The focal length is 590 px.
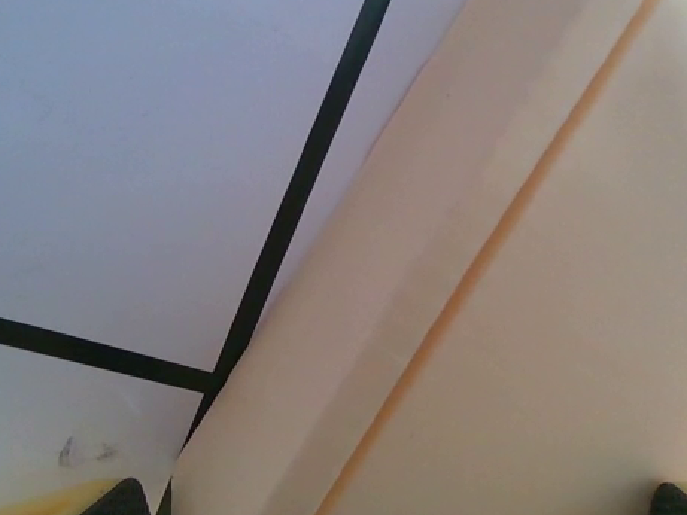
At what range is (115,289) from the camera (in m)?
0.094

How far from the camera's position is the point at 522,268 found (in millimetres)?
67

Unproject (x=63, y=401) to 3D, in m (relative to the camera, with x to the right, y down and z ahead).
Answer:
(-0.044, 0.023, 0.095)

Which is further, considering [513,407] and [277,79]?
[277,79]

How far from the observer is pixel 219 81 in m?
0.092

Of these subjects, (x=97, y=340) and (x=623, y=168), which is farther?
(x=97, y=340)

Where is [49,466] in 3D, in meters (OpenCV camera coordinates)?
(-0.047, 0.034, 0.096)

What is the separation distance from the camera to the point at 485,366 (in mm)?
69

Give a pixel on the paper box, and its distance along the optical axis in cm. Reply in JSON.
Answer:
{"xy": [586, 319], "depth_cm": 7.1}

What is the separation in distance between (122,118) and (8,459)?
56mm

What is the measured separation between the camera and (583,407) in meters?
0.074

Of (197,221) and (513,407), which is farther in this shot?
(197,221)

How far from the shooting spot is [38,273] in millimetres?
90

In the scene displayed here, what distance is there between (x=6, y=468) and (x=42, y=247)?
0.118ft

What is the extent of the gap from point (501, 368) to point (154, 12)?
6.9 cm

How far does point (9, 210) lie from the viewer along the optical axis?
0.286 ft

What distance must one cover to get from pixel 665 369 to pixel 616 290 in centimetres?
1.6

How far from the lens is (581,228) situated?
6.8 cm
